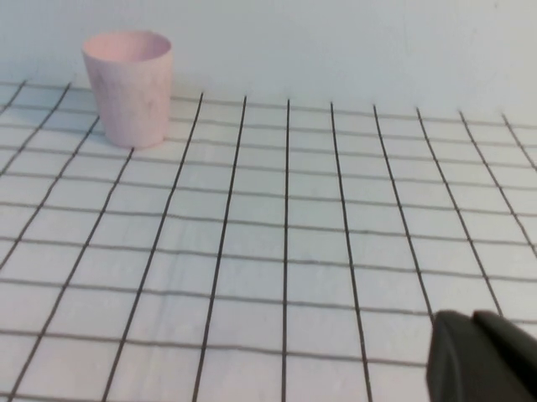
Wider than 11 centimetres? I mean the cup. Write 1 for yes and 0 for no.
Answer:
0
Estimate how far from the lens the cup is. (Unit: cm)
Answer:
41.9 centimetres.
